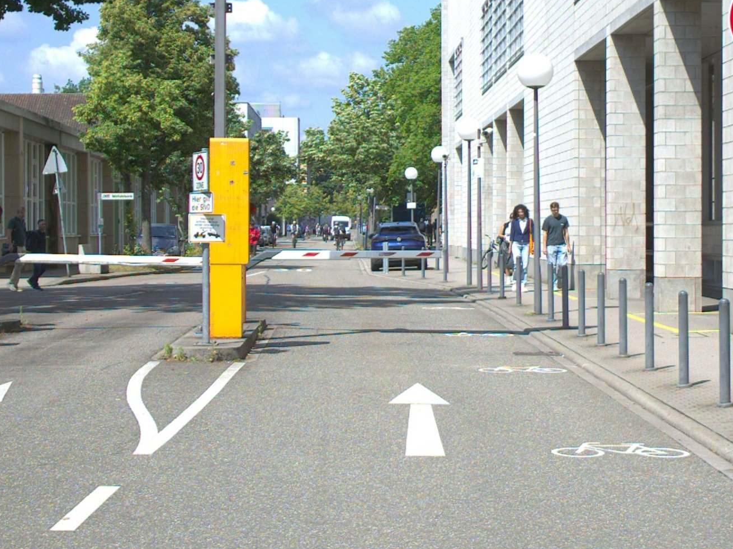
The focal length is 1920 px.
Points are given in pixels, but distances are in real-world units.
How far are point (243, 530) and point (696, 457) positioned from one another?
4065 millimetres

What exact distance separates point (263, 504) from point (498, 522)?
1317 mm

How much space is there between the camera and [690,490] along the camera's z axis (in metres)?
10.9

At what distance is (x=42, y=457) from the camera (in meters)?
12.0

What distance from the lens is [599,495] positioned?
35.0ft

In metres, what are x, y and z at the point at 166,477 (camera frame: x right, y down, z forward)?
(-1.16, 1.17, 11.11)

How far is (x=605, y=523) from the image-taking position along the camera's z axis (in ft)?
31.7

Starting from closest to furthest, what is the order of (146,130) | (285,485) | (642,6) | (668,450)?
(285,485) < (668,450) < (642,6) < (146,130)

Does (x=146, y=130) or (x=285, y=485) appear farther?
(x=146, y=130)

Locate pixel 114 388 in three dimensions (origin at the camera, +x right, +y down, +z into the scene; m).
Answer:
(-2.19, 0.98, 16.69)

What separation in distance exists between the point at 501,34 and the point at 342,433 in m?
54.0

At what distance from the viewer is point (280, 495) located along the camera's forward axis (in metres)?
10.4

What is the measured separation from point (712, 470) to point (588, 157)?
1134 inches

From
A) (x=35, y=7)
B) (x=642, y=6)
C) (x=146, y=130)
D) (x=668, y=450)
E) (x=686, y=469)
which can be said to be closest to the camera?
(x=686, y=469)

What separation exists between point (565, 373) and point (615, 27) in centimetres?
1826

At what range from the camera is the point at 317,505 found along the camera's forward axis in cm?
1021

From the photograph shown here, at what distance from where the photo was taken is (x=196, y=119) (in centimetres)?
6057

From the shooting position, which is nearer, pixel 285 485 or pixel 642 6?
pixel 285 485

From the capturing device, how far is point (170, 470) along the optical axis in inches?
453

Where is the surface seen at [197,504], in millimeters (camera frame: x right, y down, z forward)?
(-902, 1218, 10227)

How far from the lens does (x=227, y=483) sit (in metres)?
10.9

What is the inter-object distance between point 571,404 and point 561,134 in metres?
30.2

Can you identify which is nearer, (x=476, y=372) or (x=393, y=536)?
(x=393, y=536)
